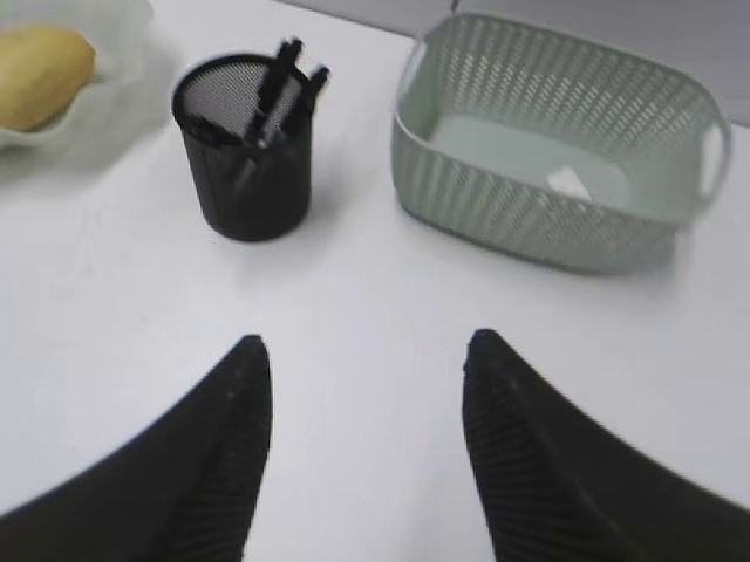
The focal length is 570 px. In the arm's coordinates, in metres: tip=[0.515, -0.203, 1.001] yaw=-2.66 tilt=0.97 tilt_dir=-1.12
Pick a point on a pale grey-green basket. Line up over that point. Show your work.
Pale grey-green basket: at (551, 224)
Spot straight below the gripper: (352, 519)
Gap right in the image ≈ 0.116 m
Gap up in the image ≈ 0.151 m
Image right, in the arm's axes = (cos(yaw), sin(yaw)) = (cos(-2.66), sin(-2.66)) = (-0.886, -0.463)
Image up, in the arm's axes = (-sin(yaw), cos(yaw)) = (0.463, -0.886)
Move = gap right × image right + gap up × image up = 0.116 × (-0.886, -0.463) + 0.151 × (0.463, -0.886) = (-0.033, -0.187) m
Target = tip + move = (0.515, -0.203) + (-0.033, -0.187) = (0.482, -0.390) m
Length of the move = √((-0.033)² + (-0.187)²) = 0.190 m
Lined up before moving (within 0.02 m)? 0.190 ≥ 0.02, so no
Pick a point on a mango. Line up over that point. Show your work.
Mango: at (41, 73)
Spot straight below the gripper: (352, 519)
Gap right in the image ≈ -0.207 m
Gap up in the image ≈ 0.271 m
Image right, in the arm's axes = (cos(yaw), sin(yaw)) = (cos(-2.66), sin(-2.66)) = (-0.886, -0.463)
Image up, in the arm's axes = (-sin(yaw), cos(yaw)) = (0.463, -0.886)
Move = gap right × image right + gap up × image up = -0.207 × (-0.886, -0.463) + 0.271 × (0.463, -0.886) = (0.309, -0.144) m
Target = tip + move = (0.515, -0.203) + (0.309, -0.144) = (0.824, -0.347) m
Length of the move = √(0.309² + (-0.144)²) = 0.341 m
Lined up before moving (within 0.02 m)? 0.341 ≥ 0.02, so no
